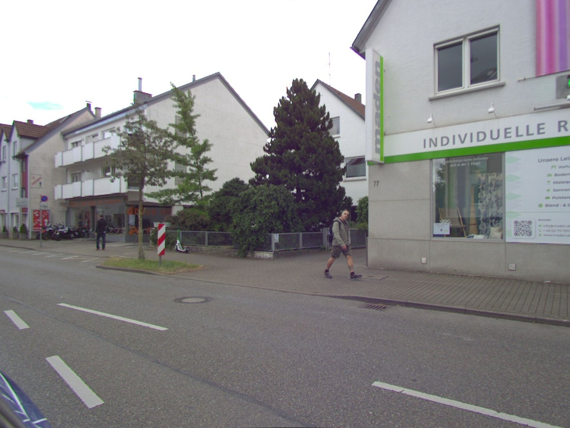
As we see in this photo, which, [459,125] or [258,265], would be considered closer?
[459,125]

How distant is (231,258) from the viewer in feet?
46.2

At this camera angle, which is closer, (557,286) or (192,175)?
(557,286)

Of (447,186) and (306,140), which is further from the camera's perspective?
(306,140)

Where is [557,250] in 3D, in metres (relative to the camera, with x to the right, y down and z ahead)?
(6.11, 0.79, 7.85)

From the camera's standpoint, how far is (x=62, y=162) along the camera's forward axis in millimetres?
30587

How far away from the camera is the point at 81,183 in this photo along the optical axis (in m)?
28.1

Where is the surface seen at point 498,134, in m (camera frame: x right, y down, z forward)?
(5.32, -1.90, 8.71)

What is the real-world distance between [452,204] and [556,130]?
125 inches

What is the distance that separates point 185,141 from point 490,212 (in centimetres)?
1670

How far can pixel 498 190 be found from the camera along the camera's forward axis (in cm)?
955

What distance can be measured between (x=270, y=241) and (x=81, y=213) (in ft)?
85.4

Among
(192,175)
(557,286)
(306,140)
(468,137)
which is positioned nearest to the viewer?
(557,286)

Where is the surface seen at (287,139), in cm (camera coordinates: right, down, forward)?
(13, -318, 1570)

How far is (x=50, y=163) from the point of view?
32255 mm

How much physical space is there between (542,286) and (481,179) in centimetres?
353

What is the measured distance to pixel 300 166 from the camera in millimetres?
15784

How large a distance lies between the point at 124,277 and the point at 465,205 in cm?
1014

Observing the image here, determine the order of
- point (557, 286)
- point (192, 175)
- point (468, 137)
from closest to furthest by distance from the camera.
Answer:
point (557, 286)
point (468, 137)
point (192, 175)

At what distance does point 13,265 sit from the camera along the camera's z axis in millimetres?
13683

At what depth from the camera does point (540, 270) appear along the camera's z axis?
8.08 m

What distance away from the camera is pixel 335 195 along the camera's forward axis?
52.3 feet

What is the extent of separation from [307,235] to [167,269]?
6.33 metres
